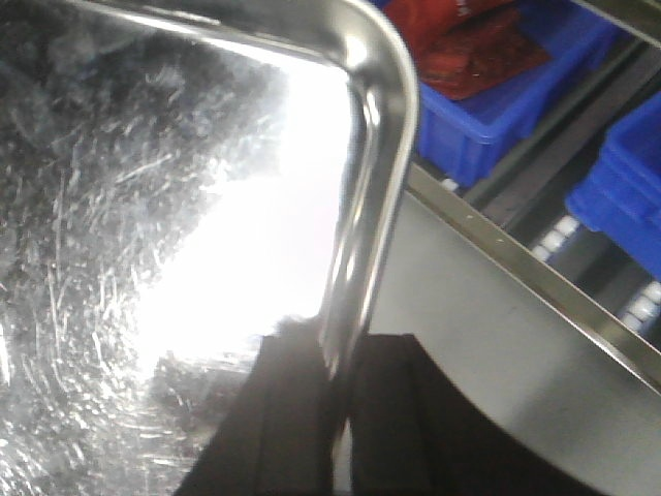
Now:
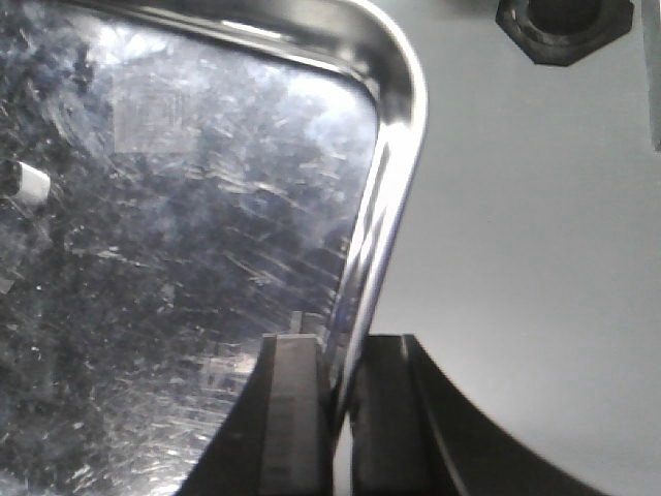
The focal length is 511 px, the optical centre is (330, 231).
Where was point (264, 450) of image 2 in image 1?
on the gripper
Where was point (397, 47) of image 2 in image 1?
[386, 49]
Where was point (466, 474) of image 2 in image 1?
on the gripper
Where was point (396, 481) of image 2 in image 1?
on the gripper
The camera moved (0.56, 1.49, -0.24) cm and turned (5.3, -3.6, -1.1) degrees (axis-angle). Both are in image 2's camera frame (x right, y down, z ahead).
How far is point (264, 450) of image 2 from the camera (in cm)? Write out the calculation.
Same point in image 1: it moves with the camera, so can't triangulate
Depth by eye: about 7.3 cm
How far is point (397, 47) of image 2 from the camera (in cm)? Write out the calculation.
Same point in image 1: (386, 49)
Lens distortion: small
Without the rotation = (386, 49) rotated by (-5.3, 3.6, 1.1) degrees = (420, 101)
Parallax in y = 101 - 47 = 54 px
Pixels from centre = 101 - 231 = -130 px
Depth = (focal length * move down - pixels from centre * move ahead) / parallax = (511 * 1.49 - (-130) * (-0.24)) / 54 = (761.39 - 31.2) / 54 = 730.19 / 54 = 13.5 cm
